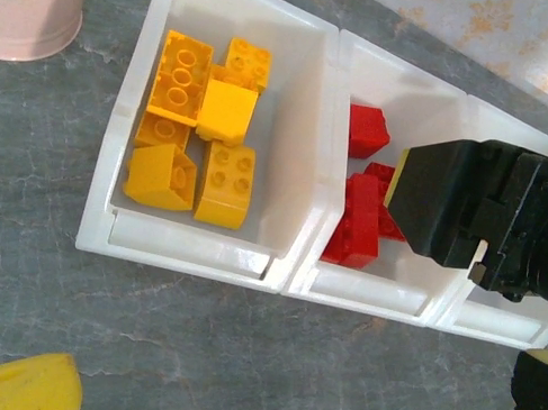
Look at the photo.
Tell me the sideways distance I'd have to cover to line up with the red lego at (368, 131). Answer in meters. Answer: Right: 0.059 meters
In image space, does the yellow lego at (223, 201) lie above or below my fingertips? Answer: Above
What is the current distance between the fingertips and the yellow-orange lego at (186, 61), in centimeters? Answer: 25.2 centimeters
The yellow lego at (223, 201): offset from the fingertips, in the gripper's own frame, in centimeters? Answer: Left: 4.5 centimeters; down: 4.7 centimeters; forward: 19.0 centimeters
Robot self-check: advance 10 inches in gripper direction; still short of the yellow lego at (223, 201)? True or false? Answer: False
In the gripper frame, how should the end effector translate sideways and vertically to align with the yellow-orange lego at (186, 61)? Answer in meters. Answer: Left: 0.072 meters; up: 0.034 meters
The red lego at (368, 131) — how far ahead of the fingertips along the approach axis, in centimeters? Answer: 27.3 centimeters
